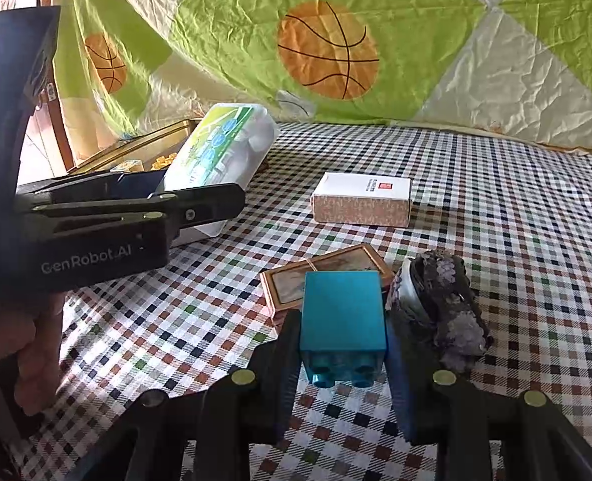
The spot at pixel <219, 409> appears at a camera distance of 2.6 inches.
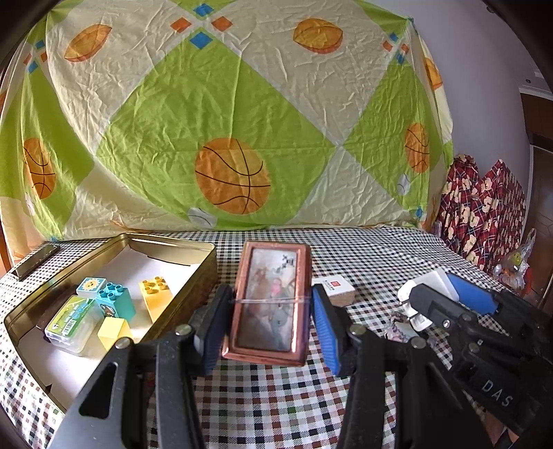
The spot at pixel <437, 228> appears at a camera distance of 24.5 inches.
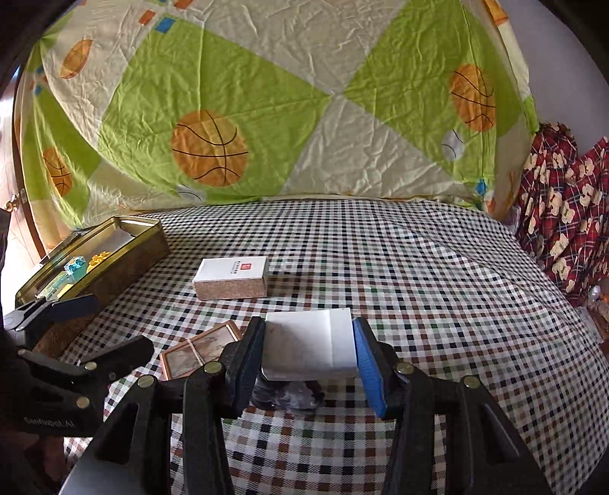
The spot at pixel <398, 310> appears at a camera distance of 8.3 inches.
